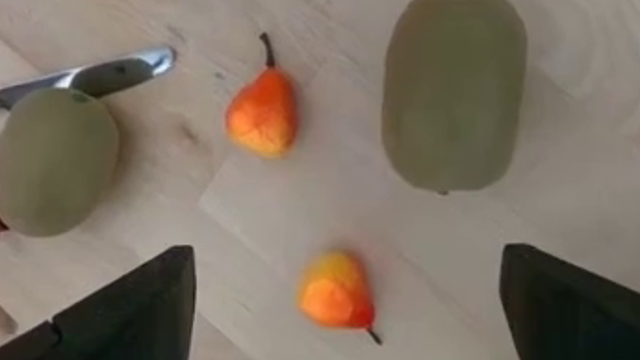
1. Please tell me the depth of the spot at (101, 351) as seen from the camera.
Approx. 66 millimeters
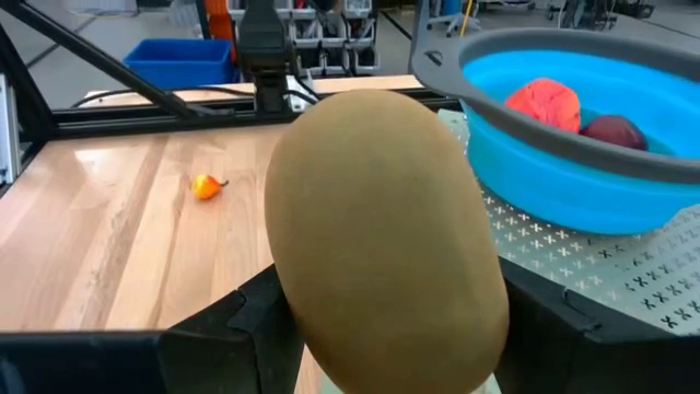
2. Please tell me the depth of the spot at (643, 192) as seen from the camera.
Approx. 168 millimeters
